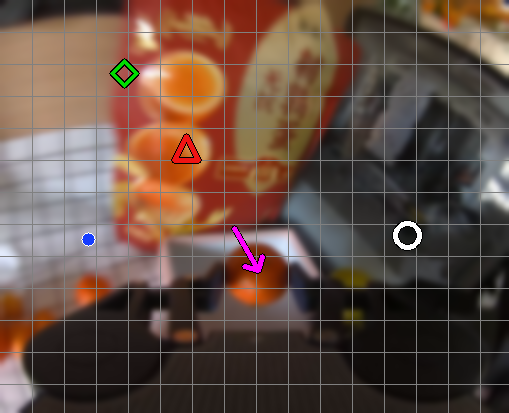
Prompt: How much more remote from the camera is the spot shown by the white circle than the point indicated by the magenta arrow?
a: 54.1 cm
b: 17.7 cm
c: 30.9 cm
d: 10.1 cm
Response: b: 17.7 cm

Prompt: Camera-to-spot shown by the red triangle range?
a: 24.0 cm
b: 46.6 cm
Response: a: 24.0 cm

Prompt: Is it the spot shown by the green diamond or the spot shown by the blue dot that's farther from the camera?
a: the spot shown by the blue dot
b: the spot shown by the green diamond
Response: a: the spot shown by the blue dot

